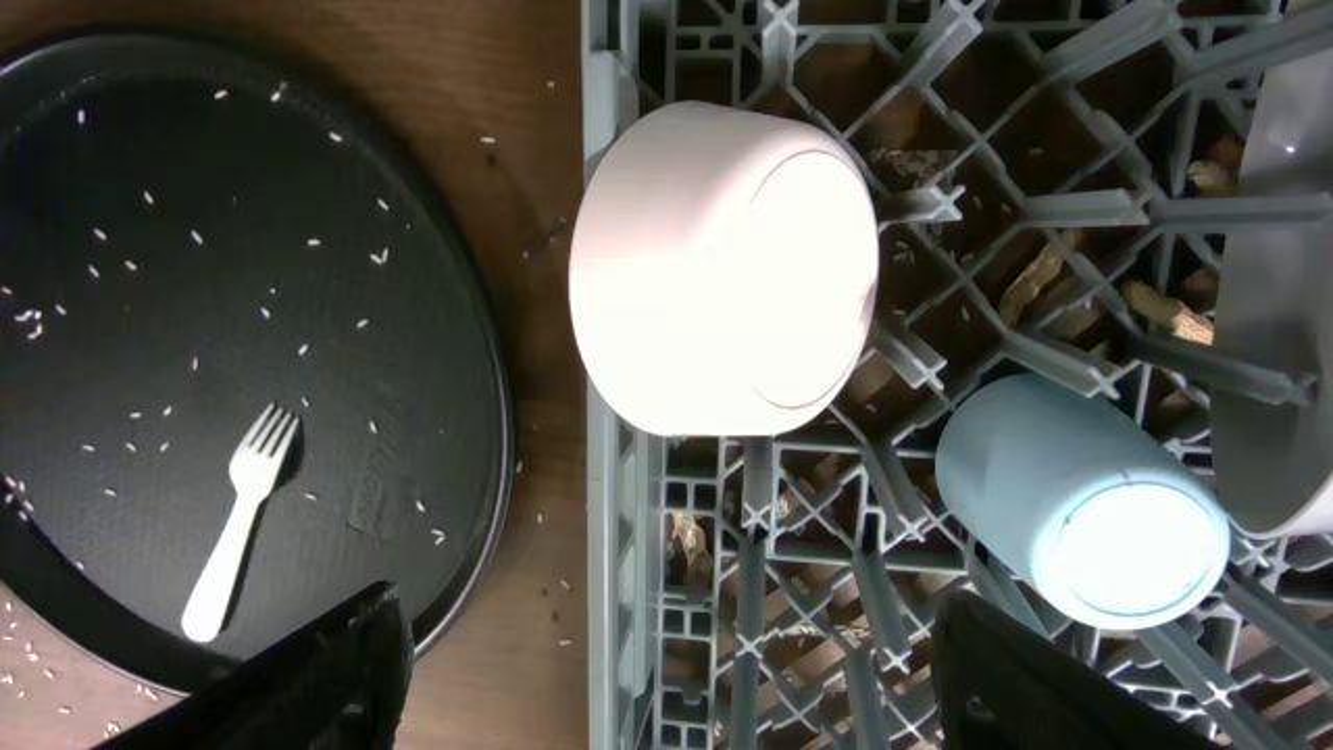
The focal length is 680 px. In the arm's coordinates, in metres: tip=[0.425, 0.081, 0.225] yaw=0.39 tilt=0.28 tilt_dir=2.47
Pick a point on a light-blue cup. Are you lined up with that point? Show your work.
Light-blue cup: pixel (1067, 490)
Spot straight below the gripper: (716, 414)
Gap right in the image ≈ 0.107 m
Gap up in the image ≈ -0.021 m
Image right, in the arm's axes = (cos(yaw), sin(yaw)) = (cos(0.39), sin(0.39)) = (0.925, 0.380)
Image up, in the arm's axes = (-sin(yaw), cos(yaw)) = (-0.380, 0.925)
Move = gap right · image right + gap up · image up = 0.107 · (0.925, 0.380) + (-0.021) · (-0.380, 0.925) = (0.107, 0.021) m
Target = tip + move = (0.425, 0.081) + (0.107, 0.021) = (0.532, 0.102) m
Distance to move = √(0.107² + 0.021²) = 0.109 m
Lined up (within 0.02 m)? 0.109 ≥ 0.02, so no
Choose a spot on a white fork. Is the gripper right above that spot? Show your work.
White fork: pixel (261, 451)
Spot straight below the gripper: (716, 414)
Gap right in the image ≈ -0.250 m
Gap up in the image ≈ -0.056 m
Image right, in the arm's axes = (cos(yaw), sin(yaw)) = (cos(0.39), sin(0.39)) = (0.925, 0.380)
Image up, in the arm's axes = (-sin(yaw), cos(yaw)) = (-0.380, 0.925)
Move = gap right · image right + gap up · image up = -0.250 · (0.925, 0.380) + (-0.056) · (-0.380, 0.925) = (-0.210, -0.147) m
Target = tip + move = (0.425, 0.081) + (-0.210, -0.147) = (0.215, -0.066) m
Distance to move = √((-0.210)² + (-0.147)²) = 0.256 m
Lined up (within 0.02 m)? 0.256 ≥ 0.02, so no
